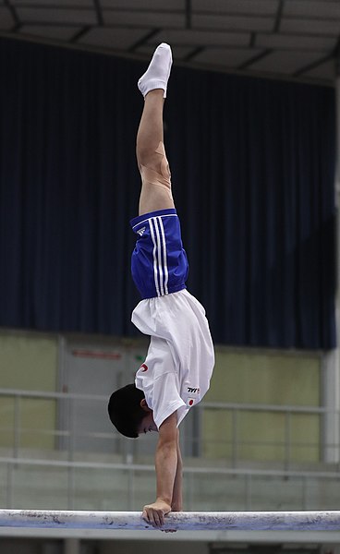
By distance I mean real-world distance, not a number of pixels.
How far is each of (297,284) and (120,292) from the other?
354cm

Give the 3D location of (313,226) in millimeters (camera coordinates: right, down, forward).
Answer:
(2512, -880, 33891)

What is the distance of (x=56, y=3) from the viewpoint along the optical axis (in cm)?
2960

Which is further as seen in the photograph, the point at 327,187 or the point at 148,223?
the point at 327,187

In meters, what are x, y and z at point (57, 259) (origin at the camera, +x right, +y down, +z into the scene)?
(-1.80, -0.27, 31.01)

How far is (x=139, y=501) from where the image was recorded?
86.0ft

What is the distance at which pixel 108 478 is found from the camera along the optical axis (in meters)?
26.3

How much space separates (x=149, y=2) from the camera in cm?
2924

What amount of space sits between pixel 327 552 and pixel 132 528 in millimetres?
19914

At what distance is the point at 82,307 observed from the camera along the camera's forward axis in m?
31.1

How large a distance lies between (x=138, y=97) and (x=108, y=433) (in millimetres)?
5906

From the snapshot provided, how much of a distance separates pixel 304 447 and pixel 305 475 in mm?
5935

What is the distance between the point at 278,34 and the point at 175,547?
28.1 feet

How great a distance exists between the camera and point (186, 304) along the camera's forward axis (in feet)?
32.2

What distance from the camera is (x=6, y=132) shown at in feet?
102

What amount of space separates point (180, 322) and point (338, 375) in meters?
23.7

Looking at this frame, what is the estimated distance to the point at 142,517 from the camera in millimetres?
8708

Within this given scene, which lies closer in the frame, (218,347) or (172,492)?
(172,492)

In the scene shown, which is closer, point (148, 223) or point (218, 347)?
point (148, 223)

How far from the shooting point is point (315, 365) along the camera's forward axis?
33.8 meters

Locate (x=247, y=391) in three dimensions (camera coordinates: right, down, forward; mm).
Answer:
(1297, 1934, 32591)
